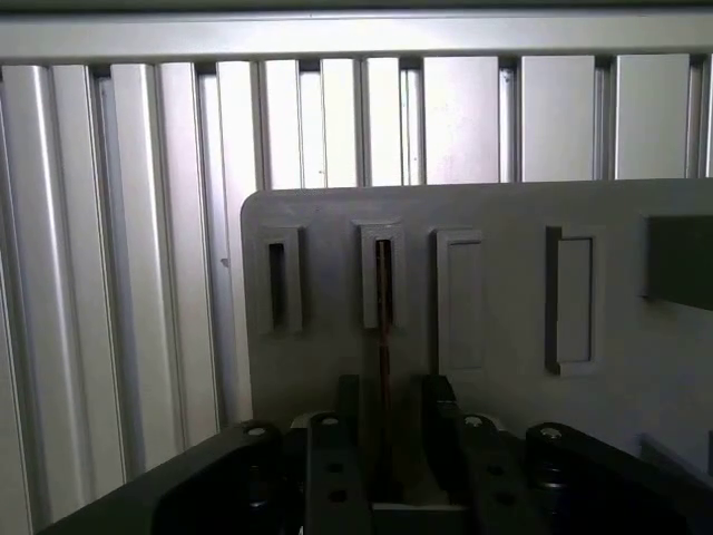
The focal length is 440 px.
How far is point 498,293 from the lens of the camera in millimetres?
173

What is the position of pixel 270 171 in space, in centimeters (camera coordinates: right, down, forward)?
(-3.4, -4.0, 17.3)

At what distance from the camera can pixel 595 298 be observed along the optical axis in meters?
0.167

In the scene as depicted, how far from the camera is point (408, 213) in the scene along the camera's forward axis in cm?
16.7

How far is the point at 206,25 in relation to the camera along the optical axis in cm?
16.7

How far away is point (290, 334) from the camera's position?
0.170 meters

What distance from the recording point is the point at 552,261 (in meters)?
0.170

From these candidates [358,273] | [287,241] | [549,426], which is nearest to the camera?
[549,426]

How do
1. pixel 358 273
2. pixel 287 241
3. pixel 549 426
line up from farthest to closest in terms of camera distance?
pixel 358 273, pixel 287 241, pixel 549 426

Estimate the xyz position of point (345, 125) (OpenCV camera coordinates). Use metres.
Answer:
(-0.004, -0.058, 0.173)

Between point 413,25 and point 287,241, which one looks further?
point 413,25

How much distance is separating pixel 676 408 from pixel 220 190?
0.689 ft

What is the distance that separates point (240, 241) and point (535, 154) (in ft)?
0.406

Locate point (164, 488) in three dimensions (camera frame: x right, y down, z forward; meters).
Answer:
(-0.036, 0.041, 0.082)

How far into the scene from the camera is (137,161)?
170 mm

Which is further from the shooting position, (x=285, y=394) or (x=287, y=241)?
(x=285, y=394)

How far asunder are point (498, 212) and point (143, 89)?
0.475 feet

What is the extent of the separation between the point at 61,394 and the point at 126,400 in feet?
0.084

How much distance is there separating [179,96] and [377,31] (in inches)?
3.17

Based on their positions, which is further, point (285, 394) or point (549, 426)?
point (285, 394)

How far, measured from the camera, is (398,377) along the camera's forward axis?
174 millimetres

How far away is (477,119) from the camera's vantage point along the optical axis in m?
0.175

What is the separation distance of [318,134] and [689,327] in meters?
0.172
